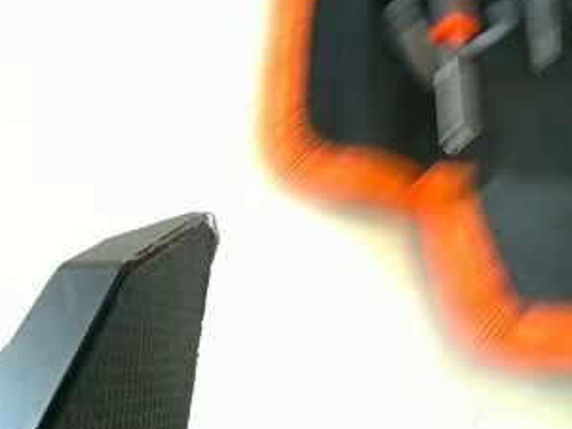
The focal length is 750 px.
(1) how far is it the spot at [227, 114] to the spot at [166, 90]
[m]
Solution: I get 0.015 m.
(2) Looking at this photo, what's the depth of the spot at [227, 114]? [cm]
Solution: Roughly 18.1 cm from the viewpoint.
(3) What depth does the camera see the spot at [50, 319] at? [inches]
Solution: The spot at [50, 319] sits about 2.9 in away.
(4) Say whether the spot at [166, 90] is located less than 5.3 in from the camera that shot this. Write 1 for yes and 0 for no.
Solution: 0
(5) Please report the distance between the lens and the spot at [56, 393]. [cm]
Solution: Roughly 6.5 cm from the viewpoint.
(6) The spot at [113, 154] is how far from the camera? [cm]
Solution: Close to 17.3 cm.
